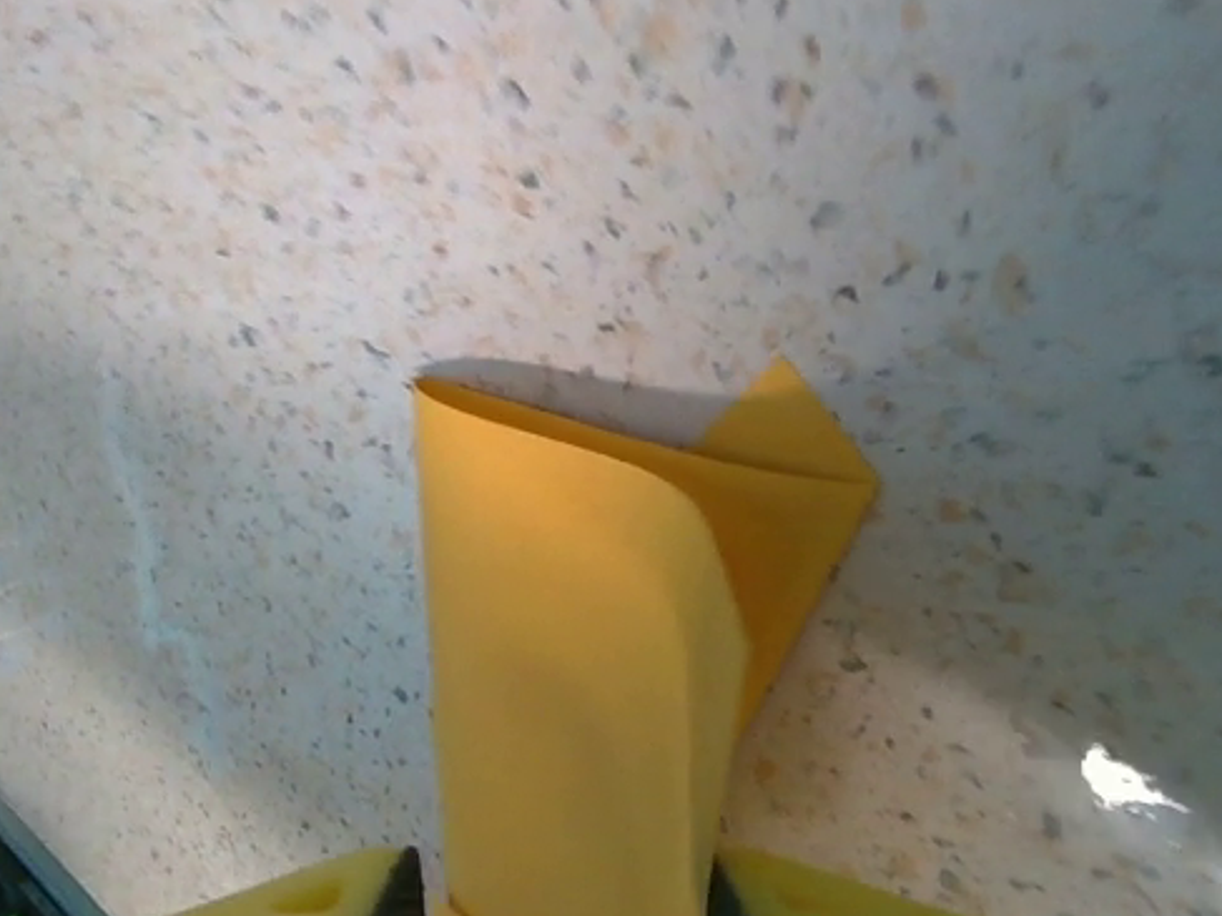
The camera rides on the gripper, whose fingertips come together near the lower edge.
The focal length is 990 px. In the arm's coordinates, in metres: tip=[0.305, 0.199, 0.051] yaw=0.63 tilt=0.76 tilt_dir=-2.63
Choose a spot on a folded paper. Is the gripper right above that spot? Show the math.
Folded paper: at (590, 676)
Spot straight below the gripper: (798, 712)
Error right in the image ≈ -0.030 m
Error up in the image ≈ -0.003 m
Image right, in the arm's axes = (cos(yaw), sin(yaw)) = (cos(0.63), sin(0.63)) = (0.808, 0.589)
Image up, in the arm's axes = (-sin(yaw), cos(yaw)) = (-0.589, 0.808)
Move = error right × image right + error up × image up = -0.030 × (0.808, 0.589) + (-0.003) × (-0.589, 0.808) = (-0.022, -0.020) m
Goal = tip + move = (0.305, 0.199) + (-0.022, -0.020) = (0.283, 0.179) m
Distance to move = √((-0.022)² + (-0.020)²) = 0.030 m
Lined up (within 0.02 m)? 0.030 ≥ 0.02, so no
